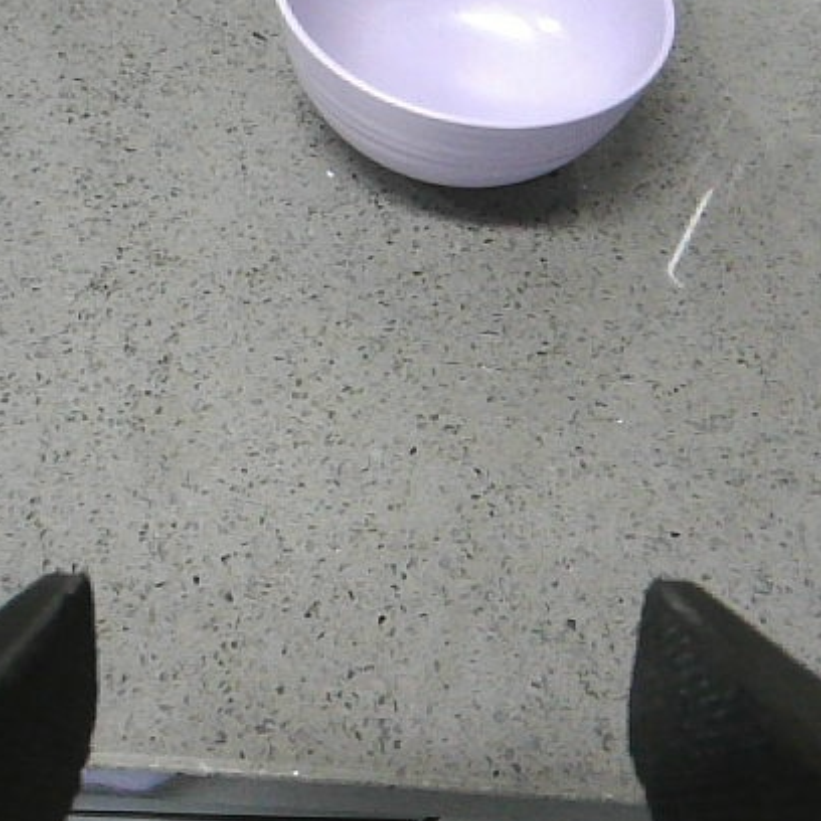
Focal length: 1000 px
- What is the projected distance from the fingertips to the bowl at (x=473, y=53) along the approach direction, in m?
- 0.303 metres
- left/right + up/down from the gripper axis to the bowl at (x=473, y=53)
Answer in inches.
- right 1.7 inches / up 2.3 inches
